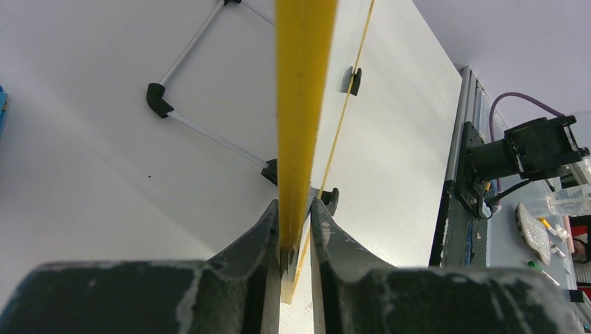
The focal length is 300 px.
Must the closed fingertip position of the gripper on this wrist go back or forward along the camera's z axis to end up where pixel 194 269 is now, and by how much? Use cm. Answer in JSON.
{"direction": "back", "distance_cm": 11.6}

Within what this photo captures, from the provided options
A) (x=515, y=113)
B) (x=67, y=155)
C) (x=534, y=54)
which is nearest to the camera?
(x=67, y=155)

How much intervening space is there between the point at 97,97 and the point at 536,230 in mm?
766

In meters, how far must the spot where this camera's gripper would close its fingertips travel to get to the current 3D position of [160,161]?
0.114

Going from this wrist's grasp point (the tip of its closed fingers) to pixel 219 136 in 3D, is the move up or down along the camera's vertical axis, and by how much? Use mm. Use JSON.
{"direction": "up", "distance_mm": 44}

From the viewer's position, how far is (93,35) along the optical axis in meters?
0.203

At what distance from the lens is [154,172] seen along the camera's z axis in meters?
0.203

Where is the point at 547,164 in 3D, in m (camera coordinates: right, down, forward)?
(0.348, -0.005, 0.419)

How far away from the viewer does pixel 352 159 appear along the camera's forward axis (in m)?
0.335

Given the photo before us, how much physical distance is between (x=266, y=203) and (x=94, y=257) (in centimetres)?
12.3

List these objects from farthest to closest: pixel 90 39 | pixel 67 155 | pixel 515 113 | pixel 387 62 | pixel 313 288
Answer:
1. pixel 515 113
2. pixel 387 62
3. pixel 90 39
4. pixel 67 155
5. pixel 313 288

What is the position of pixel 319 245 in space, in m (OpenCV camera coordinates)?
(0.006, 0.023, 0.089)

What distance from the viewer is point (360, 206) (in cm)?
32.1

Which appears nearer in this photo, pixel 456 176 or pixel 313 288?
pixel 313 288

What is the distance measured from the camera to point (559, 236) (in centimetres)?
74.9

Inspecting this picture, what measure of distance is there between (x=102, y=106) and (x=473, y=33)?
2.429 feet

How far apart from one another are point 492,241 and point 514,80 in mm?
419

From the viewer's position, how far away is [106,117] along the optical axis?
0.194m

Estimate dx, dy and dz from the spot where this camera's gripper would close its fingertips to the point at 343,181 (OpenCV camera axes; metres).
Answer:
(0.048, -0.004, 0.167)

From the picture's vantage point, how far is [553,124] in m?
0.417

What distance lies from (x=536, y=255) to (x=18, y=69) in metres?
0.812

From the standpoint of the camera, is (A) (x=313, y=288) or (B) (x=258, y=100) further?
(B) (x=258, y=100)

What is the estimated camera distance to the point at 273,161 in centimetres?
26.6

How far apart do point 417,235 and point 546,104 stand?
59.7cm

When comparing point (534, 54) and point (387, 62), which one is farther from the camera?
point (534, 54)

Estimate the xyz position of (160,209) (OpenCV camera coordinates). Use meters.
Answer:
(-0.092, 0.027, 0.198)

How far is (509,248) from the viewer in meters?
0.543
